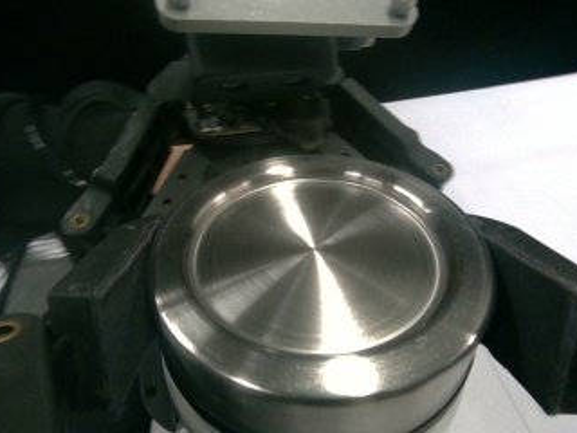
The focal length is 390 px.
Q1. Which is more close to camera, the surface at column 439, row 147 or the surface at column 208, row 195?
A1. Looking at the surface at column 439, row 147 and the surface at column 208, row 195, the camera sits closer to the surface at column 208, row 195.

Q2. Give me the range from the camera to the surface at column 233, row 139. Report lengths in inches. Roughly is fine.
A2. The camera is separated from the surface at column 233, row 139 by 5 inches.

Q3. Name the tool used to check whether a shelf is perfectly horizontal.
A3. A spirit level

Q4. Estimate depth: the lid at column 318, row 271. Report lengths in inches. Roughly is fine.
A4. From where the picture was taken, the lid at column 318, row 271 is about 3 inches away.

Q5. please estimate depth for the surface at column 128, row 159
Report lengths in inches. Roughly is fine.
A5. The surface at column 128, row 159 is at a depth of 5 inches.

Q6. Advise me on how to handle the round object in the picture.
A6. Grip it evenly from both sides, since its smooth surface could slip.

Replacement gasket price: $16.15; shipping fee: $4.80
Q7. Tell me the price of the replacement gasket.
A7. The replacement gasket costs $16.15.

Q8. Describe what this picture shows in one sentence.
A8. Dark gripper fingers sit on either side of a round, shiny brushed-metal object, with a white surface and dark shapes behind it.

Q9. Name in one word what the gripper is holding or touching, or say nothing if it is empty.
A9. Lid

